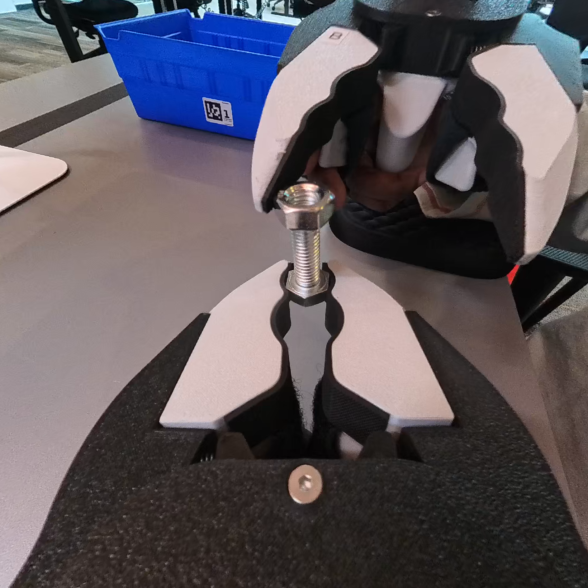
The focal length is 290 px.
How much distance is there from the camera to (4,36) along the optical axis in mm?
2992

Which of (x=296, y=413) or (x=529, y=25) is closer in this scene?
(x=529, y=25)

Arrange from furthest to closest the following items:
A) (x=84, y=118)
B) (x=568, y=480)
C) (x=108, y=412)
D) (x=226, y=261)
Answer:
(x=84, y=118), (x=226, y=261), (x=568, y=480), (x=108, y=412)

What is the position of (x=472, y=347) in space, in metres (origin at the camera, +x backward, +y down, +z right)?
(-0.211, 0.039, 0.134)

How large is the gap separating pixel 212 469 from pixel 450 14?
0.171 metres

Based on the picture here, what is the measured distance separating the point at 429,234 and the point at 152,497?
27.3cm

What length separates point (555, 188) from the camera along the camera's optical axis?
0.244 feet

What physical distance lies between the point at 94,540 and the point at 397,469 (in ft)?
0.162

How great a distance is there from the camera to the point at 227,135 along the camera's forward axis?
41.0cm

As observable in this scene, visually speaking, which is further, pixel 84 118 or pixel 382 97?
pixel 84 118

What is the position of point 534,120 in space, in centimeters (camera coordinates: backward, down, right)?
(-8.1, -5.2, 7.2)

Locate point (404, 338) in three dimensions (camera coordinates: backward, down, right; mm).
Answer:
(-83, 13, 33)

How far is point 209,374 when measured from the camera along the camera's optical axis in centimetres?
7.7

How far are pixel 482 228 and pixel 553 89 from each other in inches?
8.21

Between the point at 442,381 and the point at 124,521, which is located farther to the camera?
the point at 442,381

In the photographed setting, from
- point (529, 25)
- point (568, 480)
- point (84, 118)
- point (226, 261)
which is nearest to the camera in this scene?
point (529, 25)

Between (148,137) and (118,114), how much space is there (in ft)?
0.311

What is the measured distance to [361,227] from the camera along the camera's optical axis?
263 mm

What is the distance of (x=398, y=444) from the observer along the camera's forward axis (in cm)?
6.3

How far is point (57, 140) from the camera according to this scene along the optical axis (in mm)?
371

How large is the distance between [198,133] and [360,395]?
1.473 ft

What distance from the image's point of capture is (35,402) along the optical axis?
6.92 inches

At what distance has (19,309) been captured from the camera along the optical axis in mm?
214
